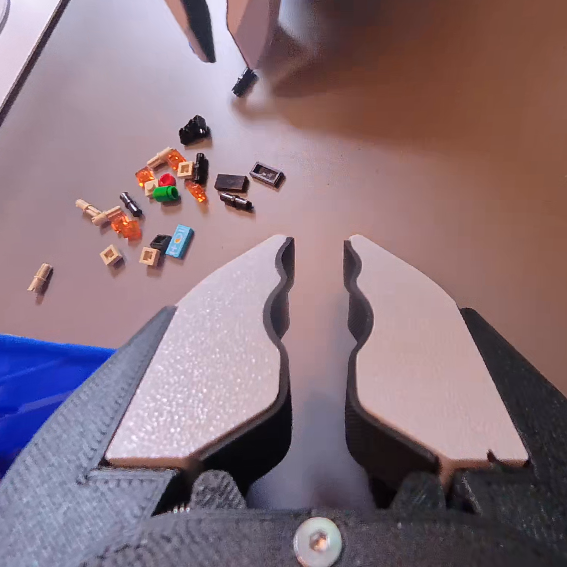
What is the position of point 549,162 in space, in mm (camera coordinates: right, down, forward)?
(109, -49, 149)

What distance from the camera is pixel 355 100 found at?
0.19 metres

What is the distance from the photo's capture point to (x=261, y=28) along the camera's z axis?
0.18 m

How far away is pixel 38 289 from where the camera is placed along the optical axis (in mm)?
226

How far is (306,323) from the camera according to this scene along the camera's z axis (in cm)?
17.1

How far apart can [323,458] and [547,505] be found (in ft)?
0.35

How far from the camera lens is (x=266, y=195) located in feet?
0.64

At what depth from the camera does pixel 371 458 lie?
7.3 centimetres

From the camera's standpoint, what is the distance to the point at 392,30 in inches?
7.53

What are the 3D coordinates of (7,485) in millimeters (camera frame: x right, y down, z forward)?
(-39, 29, 65)

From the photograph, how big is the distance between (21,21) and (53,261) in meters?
0.20

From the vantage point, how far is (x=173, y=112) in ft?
0.75

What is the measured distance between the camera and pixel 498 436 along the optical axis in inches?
2.54

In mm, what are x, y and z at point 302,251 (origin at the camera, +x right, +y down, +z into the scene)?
(11, -15, 180)
